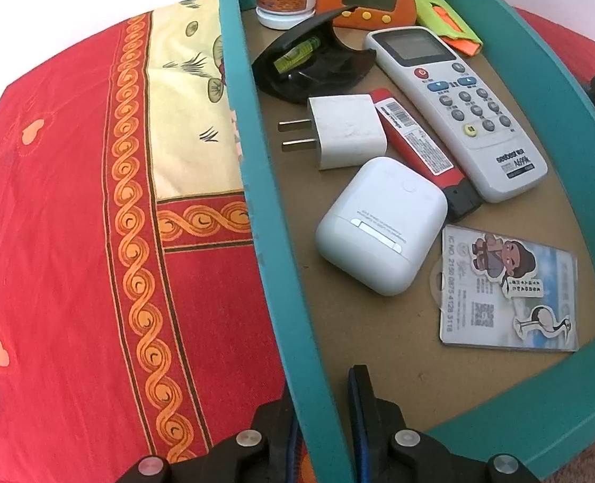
Would the point at 210,107 be more than 100mm from the camera in this shot? Return a boolean.
=> True
Estimate the distance between the camera and the point at 393,188. Measure in mm.
=> 131mm.
What's the camera depth reading for the point at 328,61 in mm?
=> 178mm.
What's the z-distance of the point at 371,77 from the camera in mm?
=> 178mm.
Please determine how far apart the point at 210,107 and the point at 503,345 are. Measure in mm.
=> 202mm.
